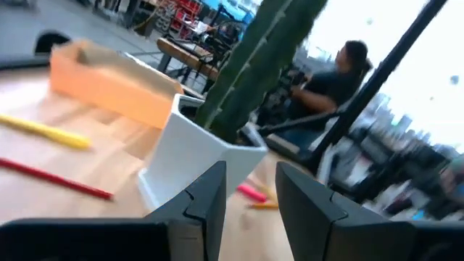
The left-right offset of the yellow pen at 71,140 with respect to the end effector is ten inches to the left.
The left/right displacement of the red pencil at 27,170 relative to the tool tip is ten inches to the left.
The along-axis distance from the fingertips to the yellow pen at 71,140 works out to eight inches.
